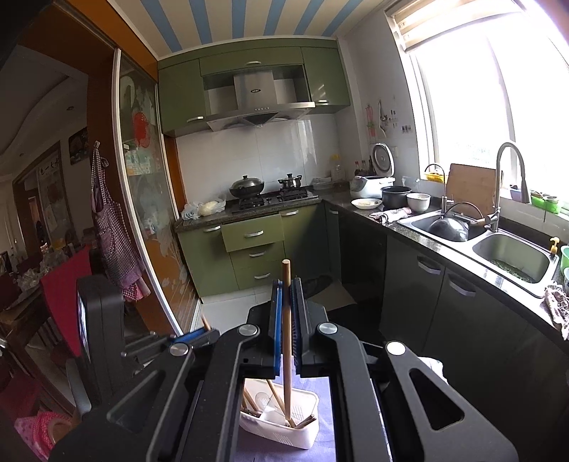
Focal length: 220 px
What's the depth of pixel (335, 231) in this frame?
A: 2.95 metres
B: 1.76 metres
B

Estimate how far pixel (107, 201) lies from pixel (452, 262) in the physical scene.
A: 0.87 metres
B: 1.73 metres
B

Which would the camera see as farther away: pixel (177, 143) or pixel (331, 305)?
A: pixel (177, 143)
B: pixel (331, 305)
A

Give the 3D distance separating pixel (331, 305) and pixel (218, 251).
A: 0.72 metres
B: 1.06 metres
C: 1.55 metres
B

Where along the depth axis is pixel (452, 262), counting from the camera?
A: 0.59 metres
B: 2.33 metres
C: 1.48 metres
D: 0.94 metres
A

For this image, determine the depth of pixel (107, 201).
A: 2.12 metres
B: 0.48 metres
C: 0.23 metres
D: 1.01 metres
D

